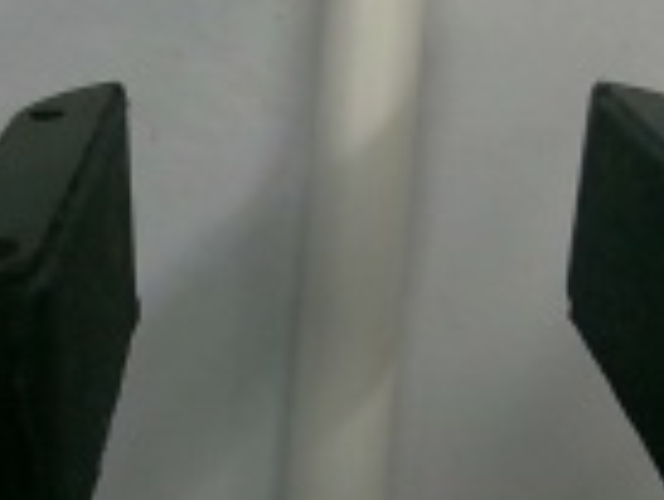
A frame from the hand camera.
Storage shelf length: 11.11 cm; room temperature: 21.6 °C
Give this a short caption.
Pale rod between gripper fingers
Estimate the distance between the camera and the point at pixel (361, 240). Roughly is fine.
Close to 0.14 m.
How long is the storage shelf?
11.11 cm
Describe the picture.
A slightly blurry close-up shows a pale, rod-like object running between two dark gripper fingers over a light grey surface, with a soft shadow across it.
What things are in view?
A long, pale rod-like object on a light grey surface, and two dark gripper fingers.
